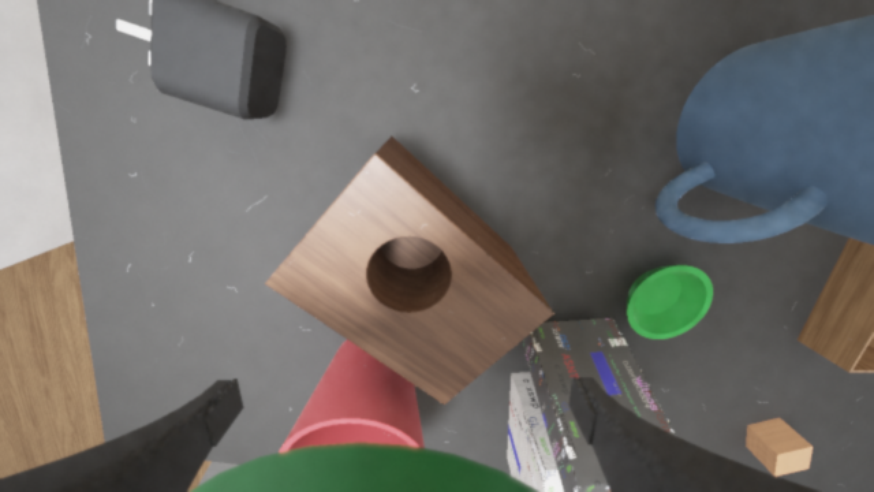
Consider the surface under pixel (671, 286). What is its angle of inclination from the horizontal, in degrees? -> 0 deg
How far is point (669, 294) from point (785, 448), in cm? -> 18.1 cm
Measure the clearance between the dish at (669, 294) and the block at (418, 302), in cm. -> 8.5 cm
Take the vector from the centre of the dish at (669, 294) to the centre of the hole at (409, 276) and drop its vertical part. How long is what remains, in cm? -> 18.3 cm
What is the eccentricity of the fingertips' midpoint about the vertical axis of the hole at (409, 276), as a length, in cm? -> 1.1 cm
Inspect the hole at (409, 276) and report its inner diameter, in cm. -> 3.6 cm
